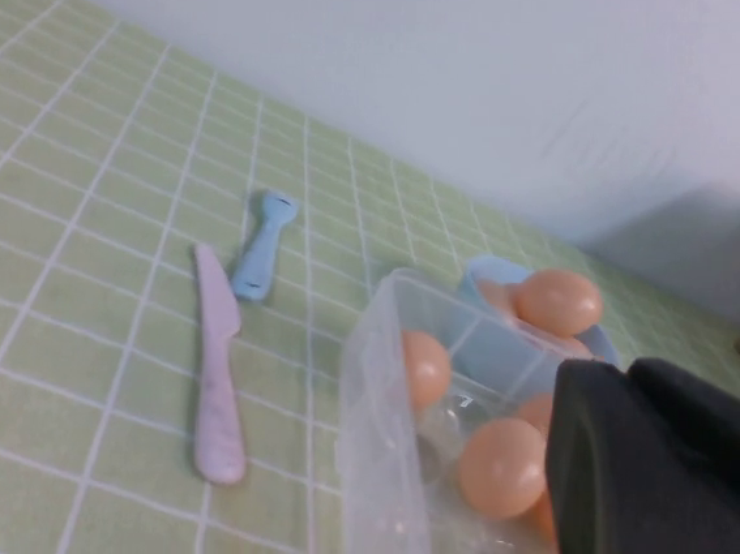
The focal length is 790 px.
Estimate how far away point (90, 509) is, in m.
0.29
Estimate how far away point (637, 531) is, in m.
0.07
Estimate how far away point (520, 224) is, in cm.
84.3
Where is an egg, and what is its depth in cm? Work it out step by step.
Pixel: (500, 468)
Edge pixels: (501, 419), (501, 518)
Size in the image = 518 - 419 = 99 px
Actual size ~ 4.6 cm
Distance from the camera = focal length * actual size / size in the image = 790 * 4.6 / 99 = 36.7 cm
